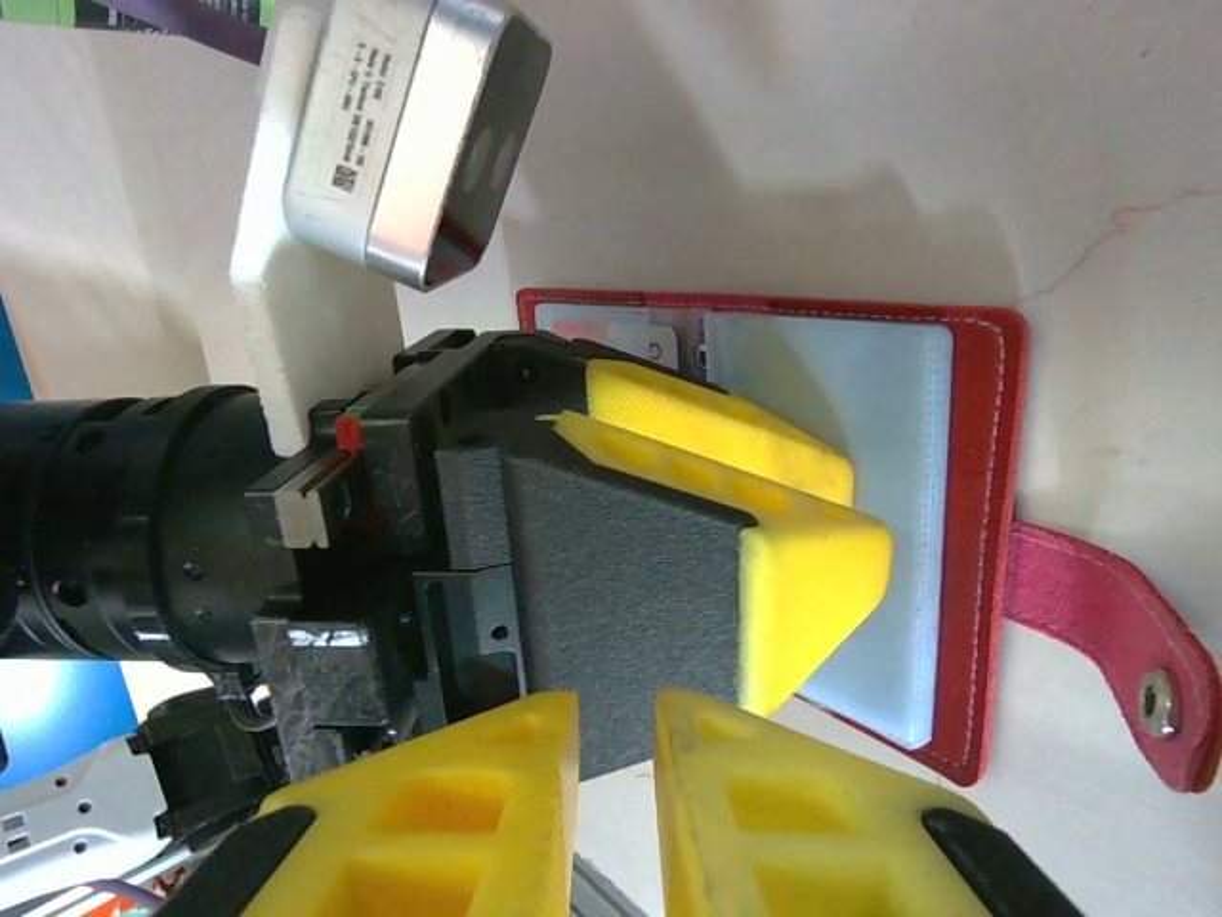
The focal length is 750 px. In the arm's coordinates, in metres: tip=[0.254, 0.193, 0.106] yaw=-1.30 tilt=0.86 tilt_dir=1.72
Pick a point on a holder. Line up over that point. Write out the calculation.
Holder: pixel (984, 480)
Spot straight below the gripper: (782, 629)
Gap right in the picture ≈ 0.004 m
Gap up in the picture ≈ 0.011 m
Picture right, in the arm's axes = (cos(yaw), sin(yaw)) = (cos(-1.30), sin(-1.30)) = (0.267, -0.964)
Picture up, in the arm's axes = (-sin(yaw), cos(yaw)) = (0.964, 0.267)
Move = gap right × picture right + gap up × picture up = 0.004 × (0.267, -0.964) + 0.011 × (0.964, 0.267) = (0.012, -0.001) m
Target = tip + move = (0.254, 0.193) + (0.012, -0.001) = (0.266, 0.192) m
Length of the move = √(0.012² + (-0.001)²) = 0.012 m
Lined up already (within 0.02 m)? 0.012 < 0.02, so yes
